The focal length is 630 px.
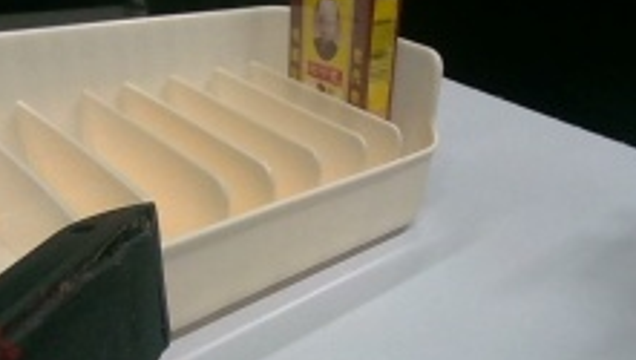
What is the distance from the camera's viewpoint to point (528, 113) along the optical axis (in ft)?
1.716

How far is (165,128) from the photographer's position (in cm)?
31.0

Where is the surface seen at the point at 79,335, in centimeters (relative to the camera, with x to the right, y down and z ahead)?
(-2.6, 1.7, 7.0)

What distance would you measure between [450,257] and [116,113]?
177 mm

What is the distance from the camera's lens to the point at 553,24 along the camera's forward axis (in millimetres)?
798

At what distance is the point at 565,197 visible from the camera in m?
0.386

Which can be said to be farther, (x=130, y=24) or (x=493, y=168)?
(x=493, y=168)

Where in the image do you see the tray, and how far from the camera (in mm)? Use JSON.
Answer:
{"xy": [289, 226], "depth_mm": 268}

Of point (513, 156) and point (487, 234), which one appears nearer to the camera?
point (487, 234)

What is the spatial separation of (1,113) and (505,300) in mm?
249

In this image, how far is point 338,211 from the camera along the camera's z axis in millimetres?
288

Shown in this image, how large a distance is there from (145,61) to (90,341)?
0.294 metres

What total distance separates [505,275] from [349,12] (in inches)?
6.04

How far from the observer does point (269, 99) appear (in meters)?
0.336

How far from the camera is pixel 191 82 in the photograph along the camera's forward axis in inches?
14.47

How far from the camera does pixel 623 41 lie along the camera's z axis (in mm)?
700

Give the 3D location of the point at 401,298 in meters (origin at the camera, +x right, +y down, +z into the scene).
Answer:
(0.039, 0.055, 0.288)

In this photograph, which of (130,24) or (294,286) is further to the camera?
(130,24)
